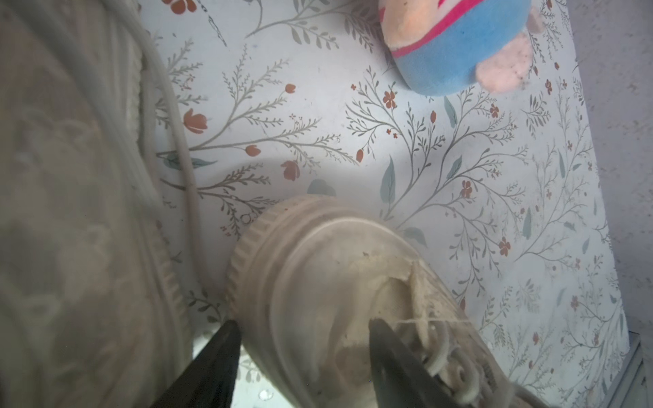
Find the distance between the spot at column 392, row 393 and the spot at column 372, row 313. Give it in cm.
Approx. 2.3 cm

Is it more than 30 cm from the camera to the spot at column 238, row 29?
No

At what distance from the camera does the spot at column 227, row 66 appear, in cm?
Approx. 11.8 cm

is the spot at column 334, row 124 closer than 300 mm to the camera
Yes

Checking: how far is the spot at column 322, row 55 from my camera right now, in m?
Approx. 0.141 m

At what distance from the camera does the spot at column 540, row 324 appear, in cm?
Approx. 22.8 cm

